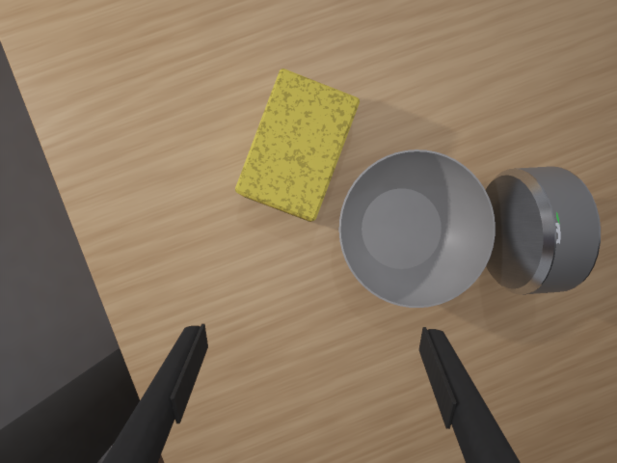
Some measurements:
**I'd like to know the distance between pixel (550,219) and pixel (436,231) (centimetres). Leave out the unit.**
8.8

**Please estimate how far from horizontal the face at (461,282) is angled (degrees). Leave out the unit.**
74

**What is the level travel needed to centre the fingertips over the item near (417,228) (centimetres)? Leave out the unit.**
8.4

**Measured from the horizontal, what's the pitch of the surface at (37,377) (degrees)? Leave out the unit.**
90

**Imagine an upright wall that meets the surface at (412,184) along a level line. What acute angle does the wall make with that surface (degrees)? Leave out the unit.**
43

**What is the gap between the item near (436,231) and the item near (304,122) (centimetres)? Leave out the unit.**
1.4

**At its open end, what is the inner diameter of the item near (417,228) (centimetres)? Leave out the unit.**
10.5

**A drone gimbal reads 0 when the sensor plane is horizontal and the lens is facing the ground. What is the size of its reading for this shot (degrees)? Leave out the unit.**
2

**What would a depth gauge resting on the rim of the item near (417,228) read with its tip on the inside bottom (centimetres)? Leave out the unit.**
3.8

